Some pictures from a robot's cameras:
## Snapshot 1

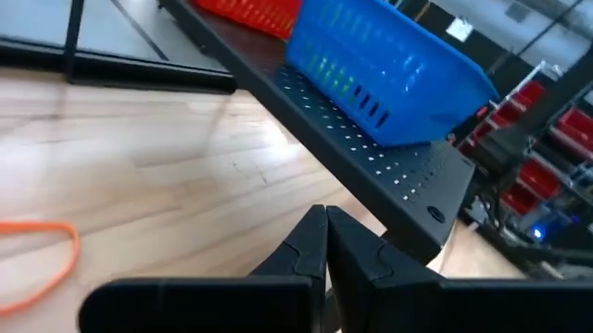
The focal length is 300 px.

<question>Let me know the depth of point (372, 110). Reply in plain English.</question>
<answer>The picture puts point (372, 110) at a depth of 16.1 cm.</answer>
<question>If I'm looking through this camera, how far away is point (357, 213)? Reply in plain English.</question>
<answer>Looking through the camera, point (357, 213) is about 38.5 cm away.</answer>
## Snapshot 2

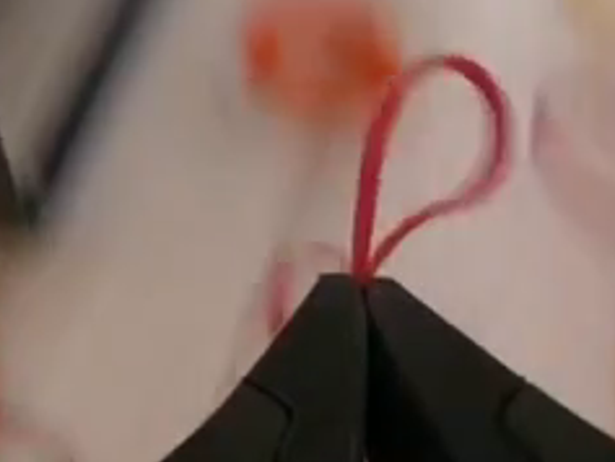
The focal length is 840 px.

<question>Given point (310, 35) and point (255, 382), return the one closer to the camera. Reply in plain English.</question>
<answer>Of the two, point (310, 35) and point (255, 382), the one nearest the camera is point (255, 382).</answer>
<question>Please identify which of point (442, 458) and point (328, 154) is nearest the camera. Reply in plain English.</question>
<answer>From the camera's viewpoint, the closer of point (442, 458) and point (328, 154) is point (442, 458).</answer>
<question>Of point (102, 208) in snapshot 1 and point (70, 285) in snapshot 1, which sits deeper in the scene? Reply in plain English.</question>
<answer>For point (102, 208) in snapshot 1 versus point (70, 285) in snapshot 1, the deeper object is point (102, 208) in snapshot 1.</answer>
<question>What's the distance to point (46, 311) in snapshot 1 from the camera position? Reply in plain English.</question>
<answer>Point (46, 311) in snapshot 1 appears at a camera distance of 14.6 cm.</answer>
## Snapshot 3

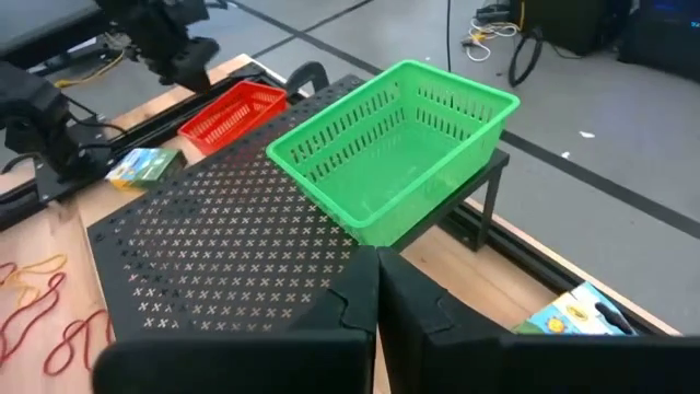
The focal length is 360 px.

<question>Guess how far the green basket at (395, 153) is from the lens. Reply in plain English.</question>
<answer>From the viewpoint of this photo, the green basket at (395, 153) is 31.3 cm away.</answer>
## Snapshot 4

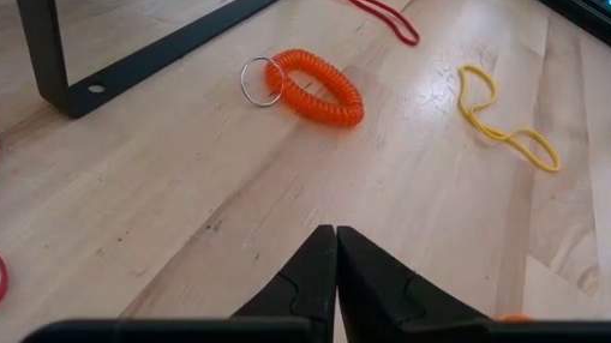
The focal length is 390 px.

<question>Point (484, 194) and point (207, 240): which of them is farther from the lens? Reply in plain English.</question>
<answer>Between point (484, 194) and point (207, 240), the more distant from the lens is point (484, 194).</answer>
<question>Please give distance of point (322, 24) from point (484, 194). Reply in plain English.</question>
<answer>As the crow flies, point (322, 24) to point (484, 194) is 15.4 cm.</answer>
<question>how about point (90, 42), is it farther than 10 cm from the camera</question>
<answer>Yep.</answer>
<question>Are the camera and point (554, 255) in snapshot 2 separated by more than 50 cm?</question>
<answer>Nope.</answer>
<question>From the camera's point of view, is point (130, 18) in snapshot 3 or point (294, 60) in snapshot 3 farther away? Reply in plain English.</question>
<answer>From the camera's viewpoint, the farther of point (294, 60) in snapshot 3 and point (130, 18) in snapshot 3 is point (294, 60) in snapshot 3.</answer>
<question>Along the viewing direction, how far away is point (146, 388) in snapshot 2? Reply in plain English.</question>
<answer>The camera is separated from point (146, 388) in snapshot 2 by 25.0 cm.</answer>
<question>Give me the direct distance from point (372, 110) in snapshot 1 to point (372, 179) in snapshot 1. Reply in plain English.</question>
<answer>distance from point (372, 110) in snapshot 1 to point (372, 179) in snapshot 1 is roughly 5.0 cm</answer>
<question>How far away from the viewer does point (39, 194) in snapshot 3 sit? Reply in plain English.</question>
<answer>From where the picture was taken, point (39, 194) in snapshot 3 is about 56.5 cm away.</answer>
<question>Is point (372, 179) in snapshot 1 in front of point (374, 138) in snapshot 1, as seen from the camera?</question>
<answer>Yep.</answer>
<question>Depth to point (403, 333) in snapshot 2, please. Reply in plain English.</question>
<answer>In camera coordinates, point (403, 333) in snapshot 2 has a depth of 8.6 cm.</answer>
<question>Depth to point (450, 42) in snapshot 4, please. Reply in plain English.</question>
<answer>The distance between the lens and point (450, 42) in snapshot 4 is 32.8 cm.</answer>
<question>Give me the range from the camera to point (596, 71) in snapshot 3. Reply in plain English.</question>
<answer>Point (596, 71) in snapshot 3 is at a depth of 191.1 cm.</answer>
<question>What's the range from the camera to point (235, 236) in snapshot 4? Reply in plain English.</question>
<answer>Point (235, 236) in snapshot 4 is at a depth of 15.0 cm.</answer>
